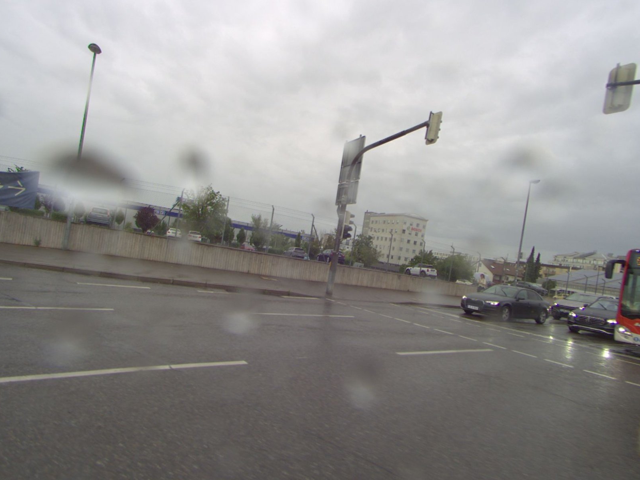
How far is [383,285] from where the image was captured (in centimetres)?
2079

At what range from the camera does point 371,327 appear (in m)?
9.31

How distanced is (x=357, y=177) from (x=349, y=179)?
0.33 metres

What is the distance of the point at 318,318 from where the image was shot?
369 inches

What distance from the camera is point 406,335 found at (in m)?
8.90

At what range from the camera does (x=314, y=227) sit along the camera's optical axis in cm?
1831

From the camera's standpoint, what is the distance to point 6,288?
7.64 metres

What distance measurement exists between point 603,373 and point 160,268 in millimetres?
13283

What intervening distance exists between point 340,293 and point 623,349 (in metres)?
9.56

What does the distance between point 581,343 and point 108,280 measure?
14.4 meters

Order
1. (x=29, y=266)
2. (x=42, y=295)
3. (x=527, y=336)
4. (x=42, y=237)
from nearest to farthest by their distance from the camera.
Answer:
(x=42, y=295) < (x=29, y=266) < (x=527, y=336) < (x=42, y=237)

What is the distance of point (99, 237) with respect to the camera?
16.0 m

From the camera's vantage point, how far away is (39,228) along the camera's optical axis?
15764 mm

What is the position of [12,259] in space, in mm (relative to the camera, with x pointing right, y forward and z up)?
(-9130, 11548, -561)

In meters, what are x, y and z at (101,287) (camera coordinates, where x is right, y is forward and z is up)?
(-5.38, 9.57, -1.11)

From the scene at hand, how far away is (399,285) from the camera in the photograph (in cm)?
2141

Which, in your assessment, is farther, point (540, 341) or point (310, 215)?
point (310, 215)

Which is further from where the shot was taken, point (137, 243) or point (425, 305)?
point (425, 305)

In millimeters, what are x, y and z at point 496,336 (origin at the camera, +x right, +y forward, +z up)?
(4906, 11006, -2586)

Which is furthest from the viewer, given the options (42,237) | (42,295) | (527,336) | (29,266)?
(42,237)

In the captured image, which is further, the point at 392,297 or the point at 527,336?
the point at 392,297

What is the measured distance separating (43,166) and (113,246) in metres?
4.21

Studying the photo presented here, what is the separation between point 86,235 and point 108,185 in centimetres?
213
